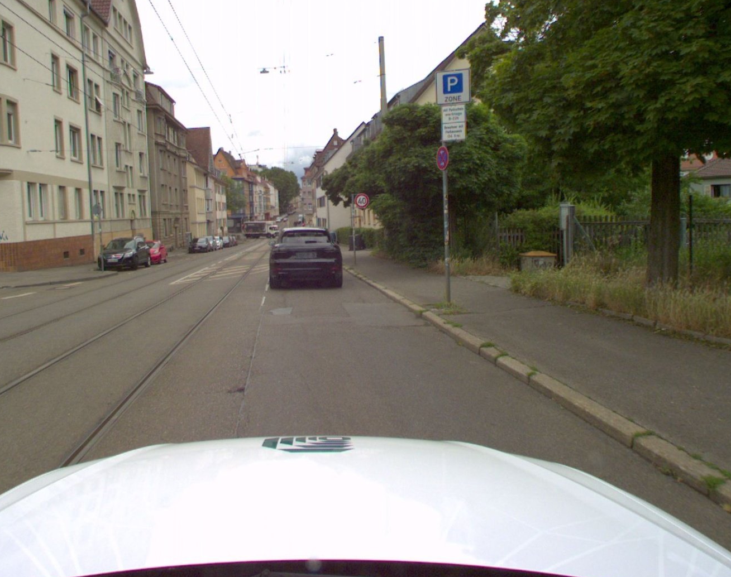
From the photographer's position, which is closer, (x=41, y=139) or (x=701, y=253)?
(x=701, y=253)

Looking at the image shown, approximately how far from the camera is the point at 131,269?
2483 cm

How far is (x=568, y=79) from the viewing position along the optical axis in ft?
20.7

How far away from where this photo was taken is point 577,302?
9392mm

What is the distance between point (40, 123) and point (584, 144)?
25.0 meters

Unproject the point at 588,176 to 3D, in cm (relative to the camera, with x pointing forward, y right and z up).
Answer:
(850, 329, 169)

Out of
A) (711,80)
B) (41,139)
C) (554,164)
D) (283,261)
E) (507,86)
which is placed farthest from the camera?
(41,139)

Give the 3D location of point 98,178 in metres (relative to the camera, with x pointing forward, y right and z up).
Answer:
(30.91, -16.38, 6.57)

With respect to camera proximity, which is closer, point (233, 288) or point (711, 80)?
point (711, 80)

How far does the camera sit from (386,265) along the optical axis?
20.6 metres

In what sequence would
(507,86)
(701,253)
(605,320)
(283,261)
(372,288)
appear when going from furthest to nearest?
(372,288) → (283,261) → (701,253) → (605,320) → (507,86)

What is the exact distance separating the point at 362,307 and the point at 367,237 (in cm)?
2439

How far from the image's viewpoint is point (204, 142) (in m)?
75.6

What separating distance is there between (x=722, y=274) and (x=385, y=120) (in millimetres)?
9478

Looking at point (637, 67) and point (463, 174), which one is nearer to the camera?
point (637, 67)

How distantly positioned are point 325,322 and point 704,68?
5.87m

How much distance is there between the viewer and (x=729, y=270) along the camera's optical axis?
826 centimetres

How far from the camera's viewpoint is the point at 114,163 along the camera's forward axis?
109ft

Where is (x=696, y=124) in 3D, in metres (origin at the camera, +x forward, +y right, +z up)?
(5.81, 3.32, 1.67)

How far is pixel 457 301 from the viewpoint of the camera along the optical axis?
10.9 m

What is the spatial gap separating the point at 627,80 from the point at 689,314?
3078 millimetres

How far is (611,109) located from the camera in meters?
6.00

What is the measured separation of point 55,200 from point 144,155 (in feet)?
54.7
